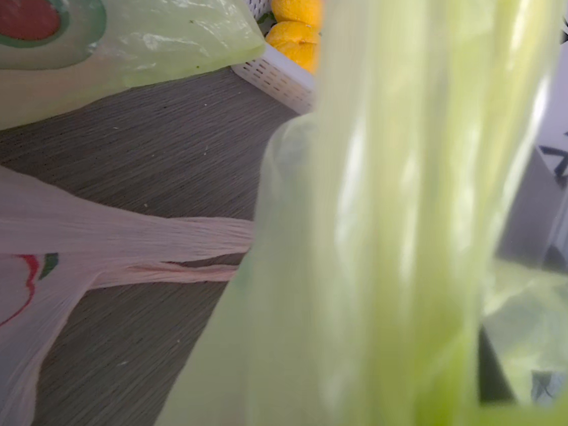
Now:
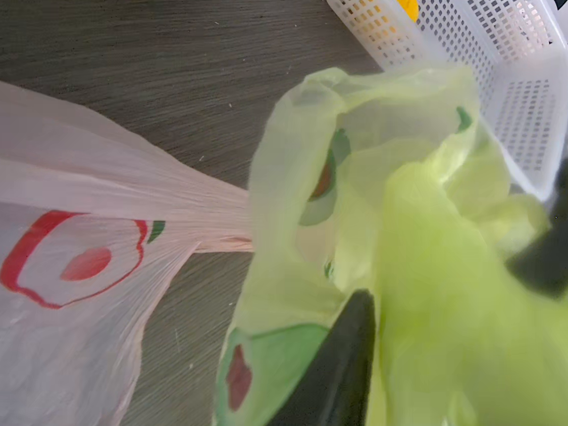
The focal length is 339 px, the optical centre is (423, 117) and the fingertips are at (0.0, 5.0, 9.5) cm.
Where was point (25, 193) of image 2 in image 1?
out of view
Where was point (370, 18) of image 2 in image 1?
[276, 78]
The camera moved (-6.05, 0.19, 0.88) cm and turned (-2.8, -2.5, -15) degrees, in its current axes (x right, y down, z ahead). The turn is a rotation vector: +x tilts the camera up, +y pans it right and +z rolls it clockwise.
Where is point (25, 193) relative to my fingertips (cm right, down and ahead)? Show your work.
Match in image 1: out of view, so can't triangulate
Estimated depth ≈ 16.5 cm
Right of the camera ≈ -19.4 cm
Down from the camera ≈ 3.5 cm
From the fingertips = (right, down, depth) − fingertips = (-19.4, 3.5, 16.5) − (0.0, 5.0, 9.5) = (-19.4, -1.5, 7.0) cm
Between the fingers? no
